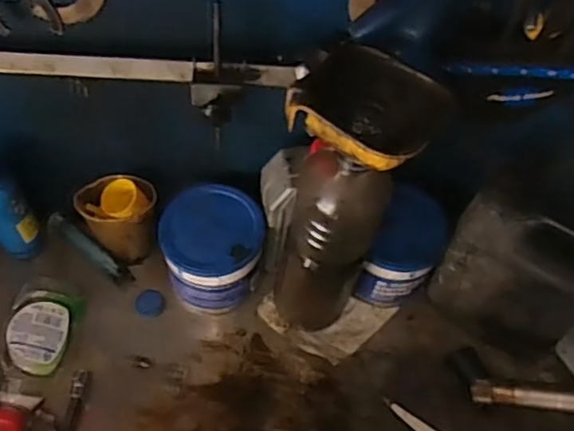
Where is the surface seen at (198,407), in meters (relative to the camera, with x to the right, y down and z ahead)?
(-0.088, 0.186, 0.614)

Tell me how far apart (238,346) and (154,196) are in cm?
17.9

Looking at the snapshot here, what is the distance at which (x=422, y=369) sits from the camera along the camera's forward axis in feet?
2.157

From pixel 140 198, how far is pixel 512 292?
14.52 inches

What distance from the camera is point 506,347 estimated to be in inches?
25.41

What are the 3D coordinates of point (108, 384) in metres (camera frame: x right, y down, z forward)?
(-0.179, 0.168, 0.622)

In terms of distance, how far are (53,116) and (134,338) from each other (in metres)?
0.254

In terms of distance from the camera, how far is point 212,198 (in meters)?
0.638

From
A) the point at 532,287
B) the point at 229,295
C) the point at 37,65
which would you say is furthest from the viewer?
the point at 229,295

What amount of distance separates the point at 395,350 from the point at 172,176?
307mm

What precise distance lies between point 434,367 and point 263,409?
18.0 centimetres

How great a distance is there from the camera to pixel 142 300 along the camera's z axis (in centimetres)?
66.7

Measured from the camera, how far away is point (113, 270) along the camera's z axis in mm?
678

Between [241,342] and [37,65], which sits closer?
[37,65]

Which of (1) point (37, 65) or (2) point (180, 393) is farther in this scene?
(2) point (180, 393)

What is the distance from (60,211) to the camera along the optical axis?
700 mm

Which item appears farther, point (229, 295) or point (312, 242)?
point (229, 295)

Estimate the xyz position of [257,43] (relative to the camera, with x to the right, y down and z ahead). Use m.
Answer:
(-0.025, -0.141, 0.510)

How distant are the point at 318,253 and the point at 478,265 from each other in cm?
15.8

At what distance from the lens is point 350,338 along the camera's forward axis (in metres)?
0.668

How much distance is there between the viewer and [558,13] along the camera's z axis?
0.449m

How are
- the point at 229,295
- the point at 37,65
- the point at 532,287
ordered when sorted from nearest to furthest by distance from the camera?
the point at 37,65 < the point at 532,287 < the point at 229,295

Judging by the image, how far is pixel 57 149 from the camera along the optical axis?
678 millimetres
